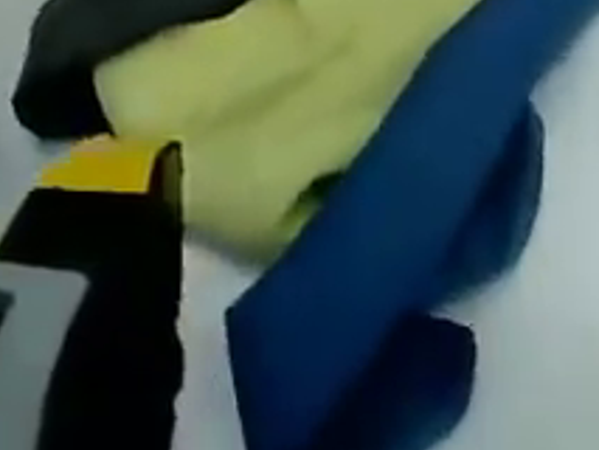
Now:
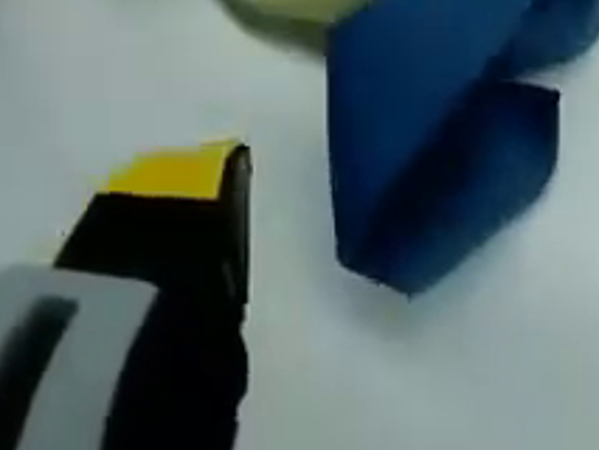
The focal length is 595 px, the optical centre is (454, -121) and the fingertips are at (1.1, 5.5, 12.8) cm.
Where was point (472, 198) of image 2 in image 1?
out of view
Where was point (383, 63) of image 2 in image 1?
[293, 325]
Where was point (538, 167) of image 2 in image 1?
[450, 409]
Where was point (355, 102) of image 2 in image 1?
[264, 376]
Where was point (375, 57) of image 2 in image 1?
[285, 320]
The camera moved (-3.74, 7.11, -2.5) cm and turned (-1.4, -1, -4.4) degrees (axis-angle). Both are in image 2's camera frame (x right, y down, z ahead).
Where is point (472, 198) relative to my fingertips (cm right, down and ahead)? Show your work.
In image 1: out of view, so can't triangulate
Depth ~ 14.2 cm
Right of the camera ~ 0.5 cm
Down from the camera ~ 8.5 cm
From the fingertips = (right, down, depth) - fingertips = (0.5, 8.5, 14.2) - (1.1, 5.5, 12.8) = (-0.6, 3.0, 1.4) cm
Between the fingers? no
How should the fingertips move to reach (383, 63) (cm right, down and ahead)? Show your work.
In image 1: (293, 325)
Lens distortion: too large to triangulate
Depth ~ 15.2 cm
Right of the camera ~ -1.9 cm
Down from the camera ~ 4.9 cm
From the fingertips = (right, down, depth) - fingertips = (-1.9, 4.9, 15.2) - (1.1, 5.5, 12.8) = (-3.0, -0.6, 2.4) cm
Between the fingers? no
